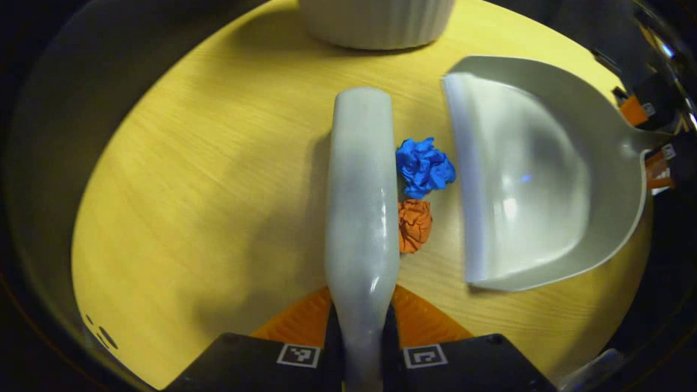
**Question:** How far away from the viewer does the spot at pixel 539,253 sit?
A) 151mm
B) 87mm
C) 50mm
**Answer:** A)

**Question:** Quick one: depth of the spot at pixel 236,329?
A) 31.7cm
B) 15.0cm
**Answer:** B)

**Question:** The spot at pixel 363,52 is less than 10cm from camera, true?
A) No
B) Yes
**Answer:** A)

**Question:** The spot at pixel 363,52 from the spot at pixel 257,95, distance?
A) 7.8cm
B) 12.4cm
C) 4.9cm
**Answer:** B)

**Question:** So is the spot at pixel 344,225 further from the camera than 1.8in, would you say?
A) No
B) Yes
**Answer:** B)

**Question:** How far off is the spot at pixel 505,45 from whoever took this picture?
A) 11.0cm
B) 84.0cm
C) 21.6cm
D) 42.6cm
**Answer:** C)

